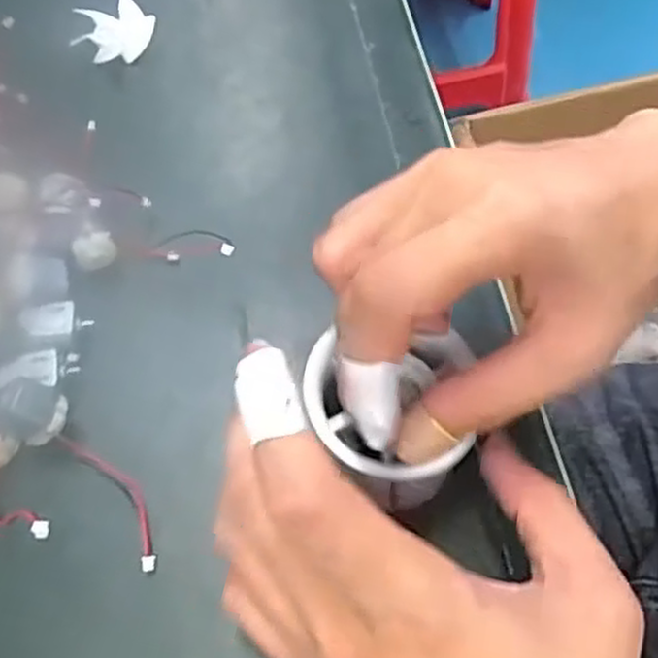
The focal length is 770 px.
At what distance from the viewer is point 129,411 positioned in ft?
1.01

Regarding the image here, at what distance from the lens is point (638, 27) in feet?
5.56

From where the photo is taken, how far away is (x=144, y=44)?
0.38 metres

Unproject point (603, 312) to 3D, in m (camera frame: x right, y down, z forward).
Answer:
(0.078, -0.005, 0.217)

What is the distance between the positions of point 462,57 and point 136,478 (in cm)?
127.5

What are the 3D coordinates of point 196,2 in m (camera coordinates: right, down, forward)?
(-0.074, -0.182, 0.409)

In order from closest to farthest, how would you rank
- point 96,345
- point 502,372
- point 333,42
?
1. point 502,372
2. point 96,345
3. point 333,42

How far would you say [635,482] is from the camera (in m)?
0.42

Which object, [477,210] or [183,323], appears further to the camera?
[183,323]

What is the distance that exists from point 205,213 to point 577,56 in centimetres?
160.8

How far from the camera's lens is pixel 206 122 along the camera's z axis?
0.37m

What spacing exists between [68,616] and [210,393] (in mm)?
90

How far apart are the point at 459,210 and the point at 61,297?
0.594 feet

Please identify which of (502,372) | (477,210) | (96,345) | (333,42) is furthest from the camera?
(333,42)

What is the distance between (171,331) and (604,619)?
190 millimetres

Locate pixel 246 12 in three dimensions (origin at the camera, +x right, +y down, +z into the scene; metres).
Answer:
(-0.046, -0.175, 0.406)

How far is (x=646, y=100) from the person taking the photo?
802 mm

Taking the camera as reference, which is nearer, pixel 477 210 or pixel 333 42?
pixel 477 210

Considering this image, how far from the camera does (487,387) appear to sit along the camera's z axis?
8.96 inches

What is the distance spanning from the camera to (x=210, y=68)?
38.5 centimetres

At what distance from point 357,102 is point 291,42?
0.190 feet

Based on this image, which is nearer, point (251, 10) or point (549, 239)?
point (549, 239)

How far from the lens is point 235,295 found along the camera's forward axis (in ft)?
1.08
